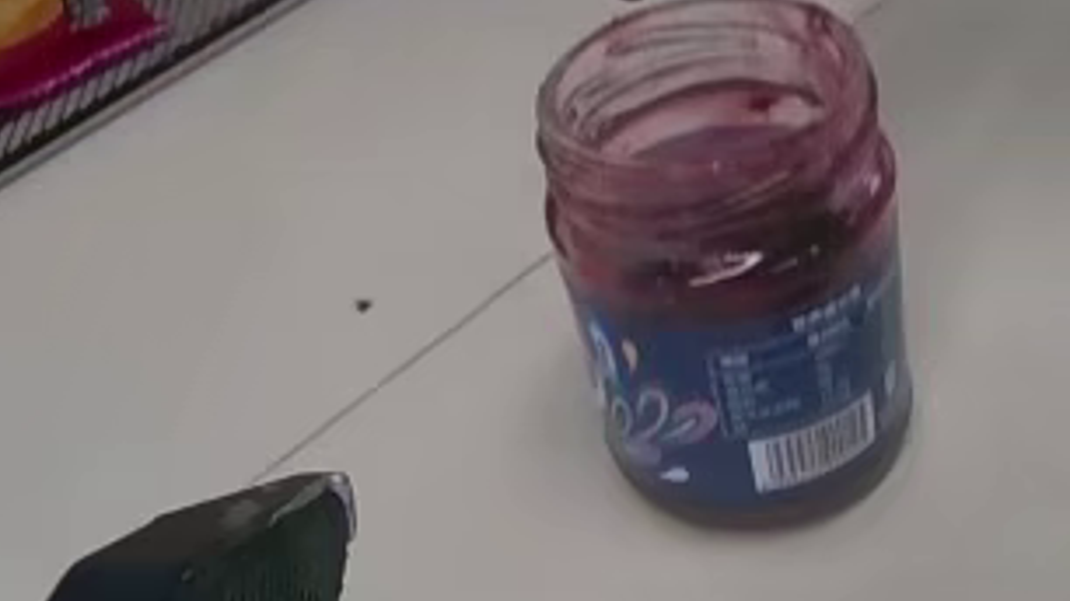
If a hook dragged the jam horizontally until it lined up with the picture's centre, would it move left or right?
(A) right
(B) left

(B)

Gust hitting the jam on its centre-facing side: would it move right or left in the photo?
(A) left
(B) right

(B)

